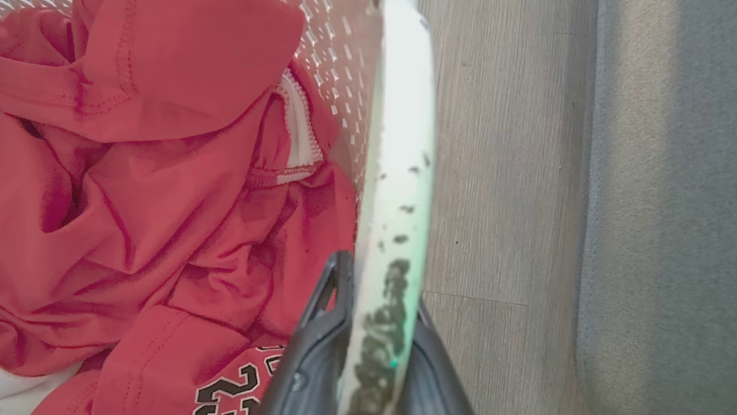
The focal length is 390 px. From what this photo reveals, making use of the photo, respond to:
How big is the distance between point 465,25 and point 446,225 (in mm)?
244

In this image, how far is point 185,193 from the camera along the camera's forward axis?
0.535ft

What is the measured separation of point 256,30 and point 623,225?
23.1 centimetres

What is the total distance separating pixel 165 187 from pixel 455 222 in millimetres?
323

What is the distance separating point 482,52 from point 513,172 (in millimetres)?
148

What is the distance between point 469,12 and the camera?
46.1 cm

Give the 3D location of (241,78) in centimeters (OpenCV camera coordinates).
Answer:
(-5.1, -5.2, 15.0)

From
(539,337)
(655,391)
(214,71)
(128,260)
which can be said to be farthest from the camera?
(539,337)

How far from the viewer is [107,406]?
0.481 ft

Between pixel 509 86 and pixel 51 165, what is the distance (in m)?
0.434

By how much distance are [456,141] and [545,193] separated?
11.4 cm

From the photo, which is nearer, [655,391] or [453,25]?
[655,391]

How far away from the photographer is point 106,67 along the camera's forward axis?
141mm

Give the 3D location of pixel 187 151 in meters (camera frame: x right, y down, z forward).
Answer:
(-0.079, -0.024, 0.165)

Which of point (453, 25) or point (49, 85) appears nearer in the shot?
point (49, 85)

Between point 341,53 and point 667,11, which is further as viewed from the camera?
point 667,11

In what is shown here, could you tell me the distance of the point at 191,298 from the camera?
17.7 centimetres

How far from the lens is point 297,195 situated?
0.194 m

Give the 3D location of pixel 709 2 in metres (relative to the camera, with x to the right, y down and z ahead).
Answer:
(0.174, -0.104, 0.190)

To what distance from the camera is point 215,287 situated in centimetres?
18.0

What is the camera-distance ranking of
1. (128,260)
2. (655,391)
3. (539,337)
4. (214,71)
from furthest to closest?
(539,337), (655,391), (128,260), (214,71)

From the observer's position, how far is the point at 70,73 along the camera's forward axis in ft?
0.500

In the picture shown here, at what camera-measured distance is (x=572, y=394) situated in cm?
40.0
